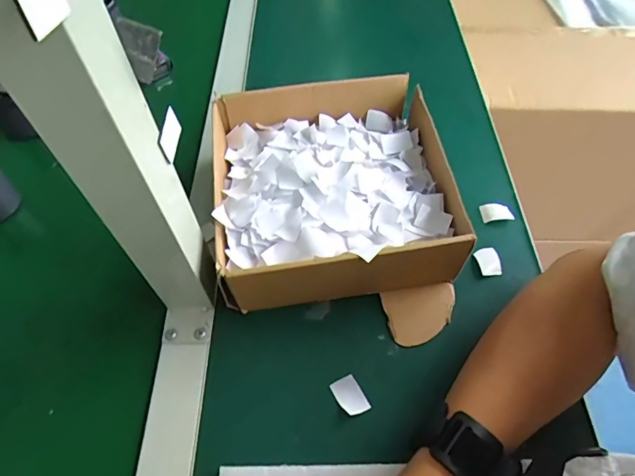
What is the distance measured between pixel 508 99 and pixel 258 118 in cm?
39.3

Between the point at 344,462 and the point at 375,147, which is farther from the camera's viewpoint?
the point at 375,147

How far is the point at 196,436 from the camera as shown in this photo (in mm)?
323

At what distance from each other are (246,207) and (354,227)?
0.091 meters

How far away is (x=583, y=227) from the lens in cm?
85.7

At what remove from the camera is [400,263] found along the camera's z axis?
0.341 meters

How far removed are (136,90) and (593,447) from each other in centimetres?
38.1

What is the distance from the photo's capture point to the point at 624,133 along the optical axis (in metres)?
0.627

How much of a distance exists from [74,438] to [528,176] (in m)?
0.782

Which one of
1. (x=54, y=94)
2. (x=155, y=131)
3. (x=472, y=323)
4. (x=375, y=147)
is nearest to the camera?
(x=54, y=94)

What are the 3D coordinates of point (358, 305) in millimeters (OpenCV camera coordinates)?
(37, 60, 379)

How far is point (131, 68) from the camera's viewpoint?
0.220 m

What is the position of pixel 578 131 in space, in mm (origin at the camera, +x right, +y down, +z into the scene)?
(393, -162, 646)

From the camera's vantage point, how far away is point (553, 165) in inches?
29.25

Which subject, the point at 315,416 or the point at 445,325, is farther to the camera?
the point at 445,325

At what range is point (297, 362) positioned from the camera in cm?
35.2

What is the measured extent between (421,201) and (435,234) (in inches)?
1.27

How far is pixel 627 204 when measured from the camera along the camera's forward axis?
0.784m

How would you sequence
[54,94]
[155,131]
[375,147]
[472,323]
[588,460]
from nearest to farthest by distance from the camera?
[54,94] → [155,131] → [588,460] → [472,323] → [375,147]

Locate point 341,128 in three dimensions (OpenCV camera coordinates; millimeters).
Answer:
(24, -111, 433)

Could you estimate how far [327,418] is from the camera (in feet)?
1.073

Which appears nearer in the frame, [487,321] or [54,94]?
[54,94]

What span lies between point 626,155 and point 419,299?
1.716 ft
